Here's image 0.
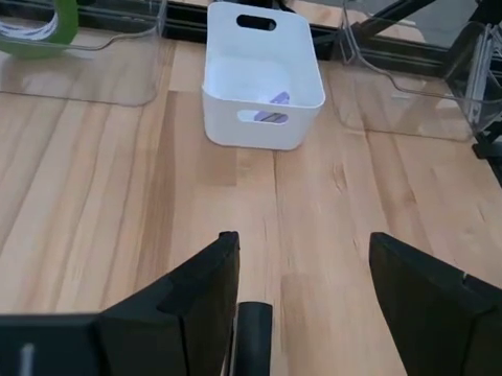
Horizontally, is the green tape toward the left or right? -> Left.
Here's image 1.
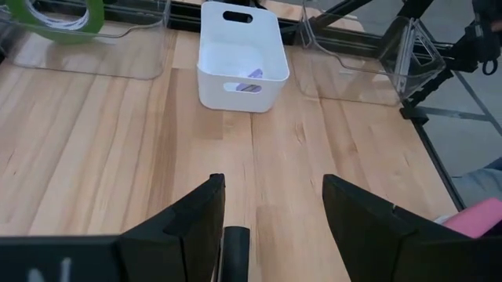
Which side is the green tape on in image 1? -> Left.
